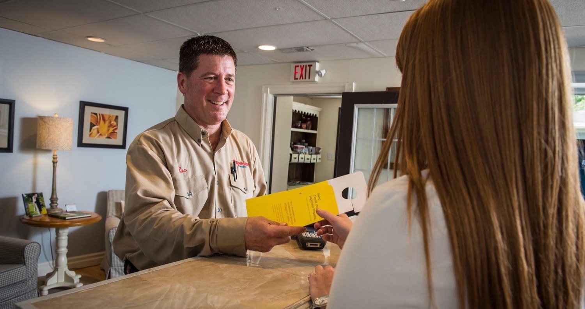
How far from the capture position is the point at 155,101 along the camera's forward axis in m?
5.18

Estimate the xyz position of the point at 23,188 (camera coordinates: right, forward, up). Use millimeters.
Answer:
(-2669, 3986, -332)

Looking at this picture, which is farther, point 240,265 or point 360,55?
point 360,55

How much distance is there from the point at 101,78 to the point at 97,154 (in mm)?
864

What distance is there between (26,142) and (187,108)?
10.4 feet

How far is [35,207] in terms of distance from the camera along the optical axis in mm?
3932

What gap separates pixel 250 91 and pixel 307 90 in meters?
0.83

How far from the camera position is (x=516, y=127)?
1.86ft

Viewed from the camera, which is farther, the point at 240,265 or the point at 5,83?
the point at 5,83

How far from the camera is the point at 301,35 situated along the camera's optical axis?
10.9 ft

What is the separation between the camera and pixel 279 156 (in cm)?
505

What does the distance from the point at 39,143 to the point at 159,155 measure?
10.1ft

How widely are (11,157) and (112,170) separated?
106 cm

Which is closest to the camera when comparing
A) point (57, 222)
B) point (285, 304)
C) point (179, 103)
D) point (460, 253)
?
point (460, 253)

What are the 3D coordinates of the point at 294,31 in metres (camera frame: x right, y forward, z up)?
(0.01, 3.21, 0.98)

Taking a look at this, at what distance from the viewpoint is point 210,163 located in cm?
162

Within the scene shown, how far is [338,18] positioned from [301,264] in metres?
2.10

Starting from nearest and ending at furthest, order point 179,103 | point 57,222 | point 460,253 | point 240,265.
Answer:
1. point 460,253
2. point 240,265
3. point 57,222
4. point 179,103

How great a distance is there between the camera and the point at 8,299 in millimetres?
2992

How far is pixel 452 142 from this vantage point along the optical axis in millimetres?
582

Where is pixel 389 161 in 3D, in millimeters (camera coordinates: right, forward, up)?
(936, 3885, -64)

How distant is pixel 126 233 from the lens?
1498 millimetres

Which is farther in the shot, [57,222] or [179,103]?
[179,103]
